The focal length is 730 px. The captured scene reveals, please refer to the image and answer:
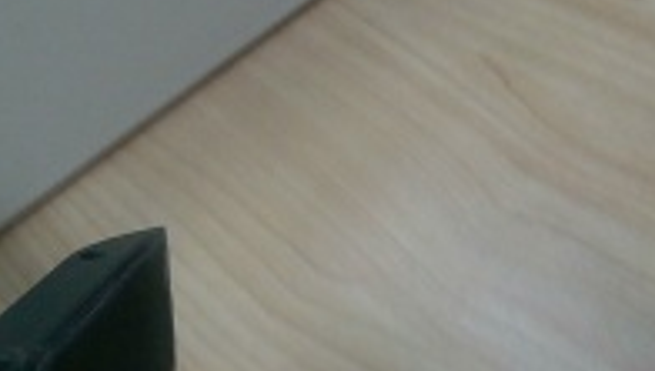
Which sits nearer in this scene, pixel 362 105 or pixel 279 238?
pixel 279 238

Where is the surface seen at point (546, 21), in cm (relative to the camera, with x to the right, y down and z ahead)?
(8.0, -5.9, 26.3)

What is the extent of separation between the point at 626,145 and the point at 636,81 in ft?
0.093

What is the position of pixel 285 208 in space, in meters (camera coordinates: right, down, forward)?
(-0.013, 0.008, 0.233)

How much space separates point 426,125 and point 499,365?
90mm

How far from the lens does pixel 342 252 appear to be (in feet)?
0.714

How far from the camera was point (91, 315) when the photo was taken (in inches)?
2.43

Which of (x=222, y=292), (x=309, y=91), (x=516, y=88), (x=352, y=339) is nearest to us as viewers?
(x=352, y=339)

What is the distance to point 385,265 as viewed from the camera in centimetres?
21.1

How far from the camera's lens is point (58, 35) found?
235 mm

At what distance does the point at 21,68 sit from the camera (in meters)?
0.232

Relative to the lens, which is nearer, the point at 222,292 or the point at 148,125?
the point at 222,292

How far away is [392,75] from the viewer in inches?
10.32

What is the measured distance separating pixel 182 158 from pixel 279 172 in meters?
0.037

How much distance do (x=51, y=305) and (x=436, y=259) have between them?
0.156 metres

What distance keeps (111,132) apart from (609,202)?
0.553ft

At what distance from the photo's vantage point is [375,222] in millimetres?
222

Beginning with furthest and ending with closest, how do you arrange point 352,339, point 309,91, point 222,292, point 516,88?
point 309,91 > point 516,88 > point 222,292 > point 352,339

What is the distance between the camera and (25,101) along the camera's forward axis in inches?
9.33

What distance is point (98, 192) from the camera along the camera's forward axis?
257 millimetres

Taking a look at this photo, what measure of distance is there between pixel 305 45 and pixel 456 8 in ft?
0.193

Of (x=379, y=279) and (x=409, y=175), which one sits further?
(x=409, y=175)

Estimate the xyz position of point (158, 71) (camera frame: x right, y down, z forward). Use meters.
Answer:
(-0.059, -0.039, 0.264)
